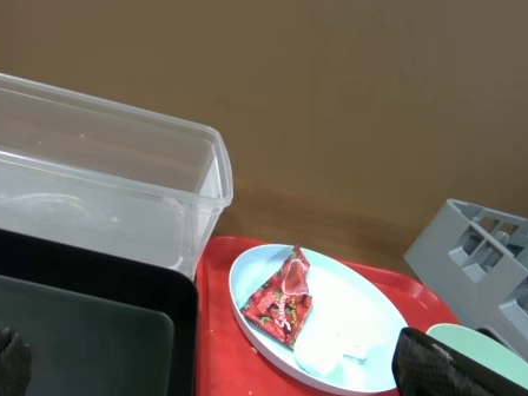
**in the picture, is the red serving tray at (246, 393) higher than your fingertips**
no

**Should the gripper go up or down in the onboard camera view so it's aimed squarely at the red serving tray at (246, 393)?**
down

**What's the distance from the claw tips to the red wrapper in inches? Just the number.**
10.9

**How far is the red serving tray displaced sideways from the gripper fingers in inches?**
right 1.0

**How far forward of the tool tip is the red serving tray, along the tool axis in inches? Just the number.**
4.9

